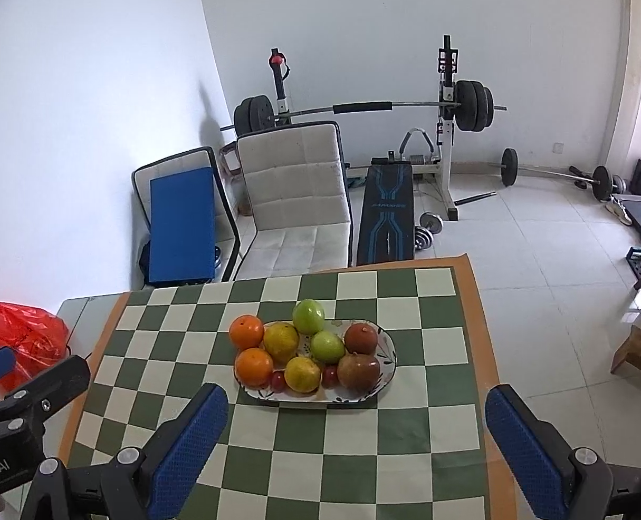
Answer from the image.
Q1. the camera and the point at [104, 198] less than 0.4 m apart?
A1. no

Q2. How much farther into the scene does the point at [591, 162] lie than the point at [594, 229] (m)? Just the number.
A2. 0.33

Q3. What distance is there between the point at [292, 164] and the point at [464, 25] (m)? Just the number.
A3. 1.59

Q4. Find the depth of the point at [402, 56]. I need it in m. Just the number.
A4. 1.79

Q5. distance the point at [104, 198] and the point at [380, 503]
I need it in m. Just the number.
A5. 1.32

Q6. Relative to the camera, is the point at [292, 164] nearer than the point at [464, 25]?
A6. yes

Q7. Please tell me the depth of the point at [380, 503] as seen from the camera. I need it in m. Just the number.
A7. 0.35

